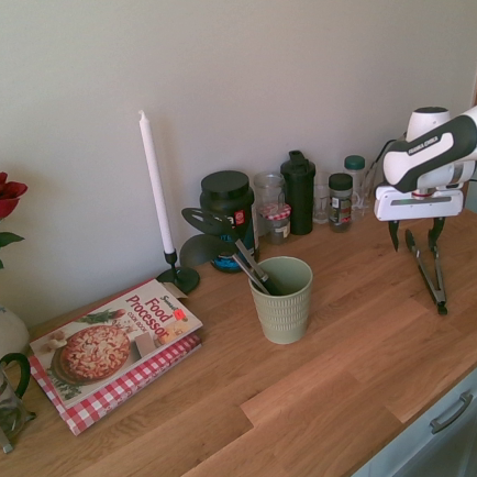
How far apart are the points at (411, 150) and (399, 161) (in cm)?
4.0
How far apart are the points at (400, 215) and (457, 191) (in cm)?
13.3
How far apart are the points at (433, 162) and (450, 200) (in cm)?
30.6
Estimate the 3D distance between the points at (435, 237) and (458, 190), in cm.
13.7
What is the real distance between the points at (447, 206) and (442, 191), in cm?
5.0
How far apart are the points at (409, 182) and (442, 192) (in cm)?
20.1
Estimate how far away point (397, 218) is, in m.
0.99
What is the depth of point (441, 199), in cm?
97.6
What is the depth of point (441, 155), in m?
0.68
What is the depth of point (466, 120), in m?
0.64
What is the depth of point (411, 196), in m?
0.96
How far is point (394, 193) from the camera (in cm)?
95.7
